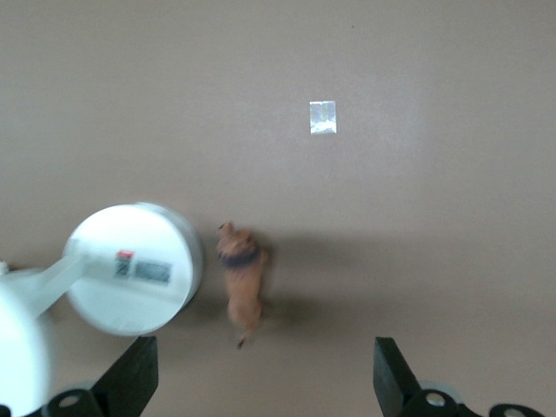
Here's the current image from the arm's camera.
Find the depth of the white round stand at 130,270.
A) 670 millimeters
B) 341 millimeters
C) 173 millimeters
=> B) 341 millimeters
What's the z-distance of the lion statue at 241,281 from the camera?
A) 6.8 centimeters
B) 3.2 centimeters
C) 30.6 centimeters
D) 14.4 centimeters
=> C) 30.6 centimeters
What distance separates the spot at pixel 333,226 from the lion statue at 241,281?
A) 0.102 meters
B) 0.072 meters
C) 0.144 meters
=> A) 0.102 meters
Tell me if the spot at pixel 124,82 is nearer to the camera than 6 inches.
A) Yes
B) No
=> B) No
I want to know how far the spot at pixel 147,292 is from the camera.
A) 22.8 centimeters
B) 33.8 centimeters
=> B) 33.8 centimeters
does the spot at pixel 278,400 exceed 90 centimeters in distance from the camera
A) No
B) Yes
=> A) No
